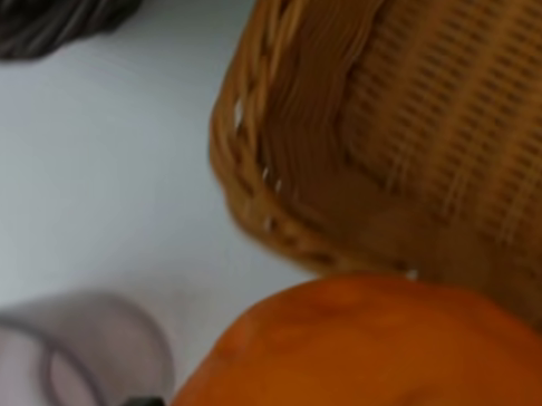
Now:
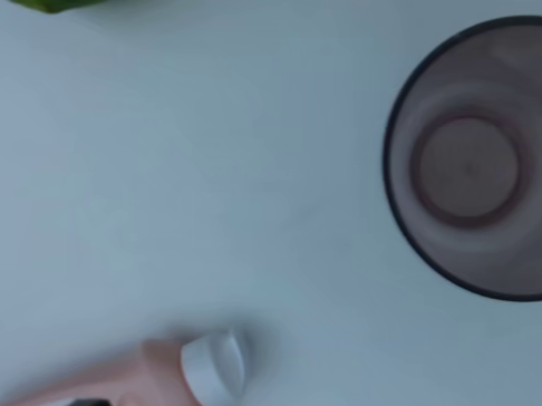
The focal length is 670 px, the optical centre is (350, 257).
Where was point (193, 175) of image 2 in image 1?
out of view
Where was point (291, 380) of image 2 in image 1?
out of view
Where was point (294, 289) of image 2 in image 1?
out of view
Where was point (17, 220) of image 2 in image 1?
out of view
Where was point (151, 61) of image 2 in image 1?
out of view
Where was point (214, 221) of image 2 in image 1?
out of view
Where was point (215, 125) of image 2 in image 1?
out of view
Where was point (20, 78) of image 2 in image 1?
out of view
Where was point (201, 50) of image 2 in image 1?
out of view
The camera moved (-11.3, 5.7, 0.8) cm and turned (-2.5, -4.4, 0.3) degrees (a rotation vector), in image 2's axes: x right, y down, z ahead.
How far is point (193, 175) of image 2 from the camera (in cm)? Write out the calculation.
Same point in image 1: out of view, so can't triangulate
Depth by eye ≈ 26.1 cm
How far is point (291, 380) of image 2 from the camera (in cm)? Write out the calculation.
Same point in image 1: out of view, so can't triangulate
Depth by eye ≈ 27.0 cm
